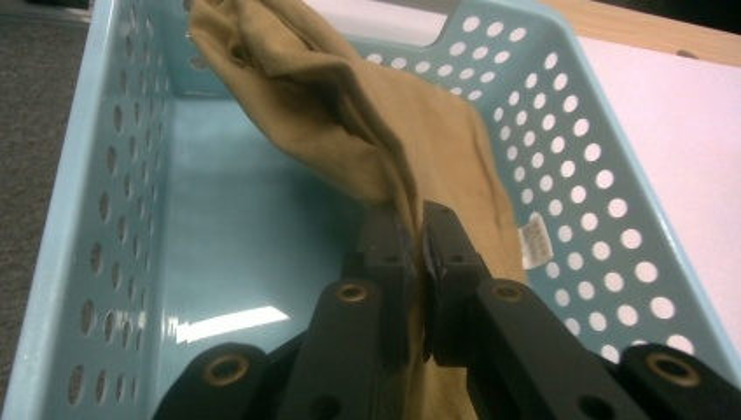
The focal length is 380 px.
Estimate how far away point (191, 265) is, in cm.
17.1
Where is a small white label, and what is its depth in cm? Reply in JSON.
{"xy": [535, 240], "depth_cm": 21.5}
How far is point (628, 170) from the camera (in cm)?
16.9
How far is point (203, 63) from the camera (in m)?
0.191
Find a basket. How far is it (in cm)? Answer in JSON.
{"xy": [96, 191], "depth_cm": 10.1}
